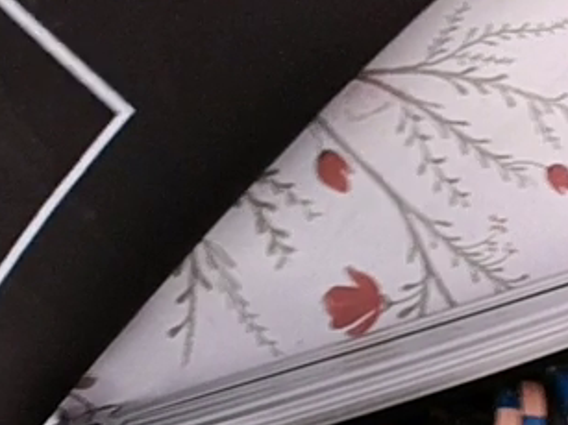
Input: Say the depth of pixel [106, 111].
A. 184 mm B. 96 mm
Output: B
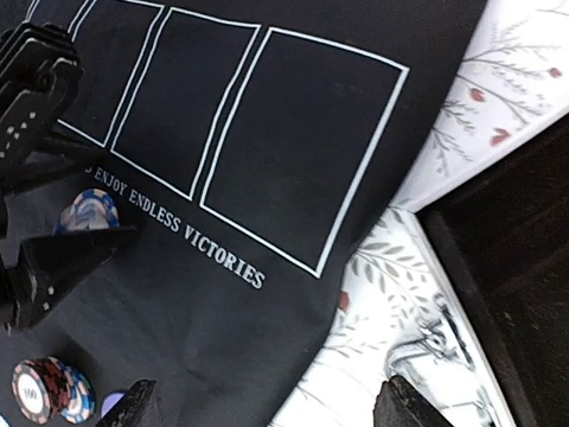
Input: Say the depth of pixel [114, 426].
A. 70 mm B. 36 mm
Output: A
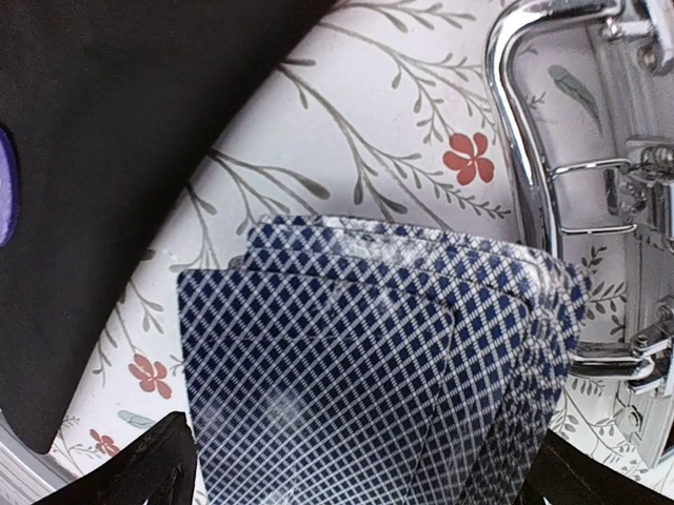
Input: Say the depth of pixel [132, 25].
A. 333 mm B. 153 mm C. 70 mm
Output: C
